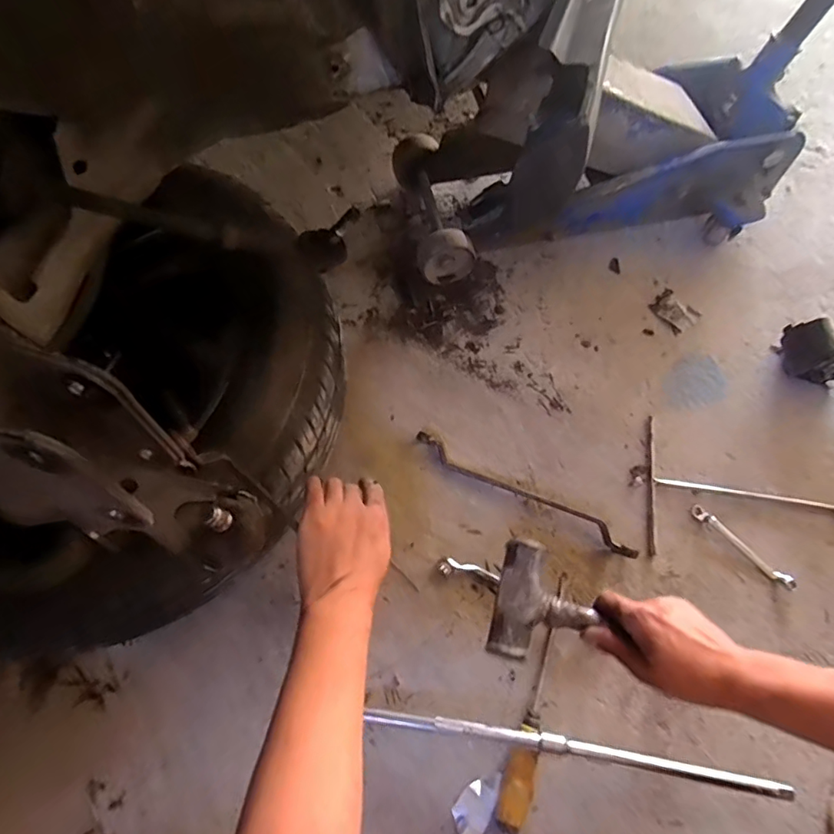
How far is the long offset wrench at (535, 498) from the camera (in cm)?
65.0
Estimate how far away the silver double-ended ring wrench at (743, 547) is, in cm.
64.0
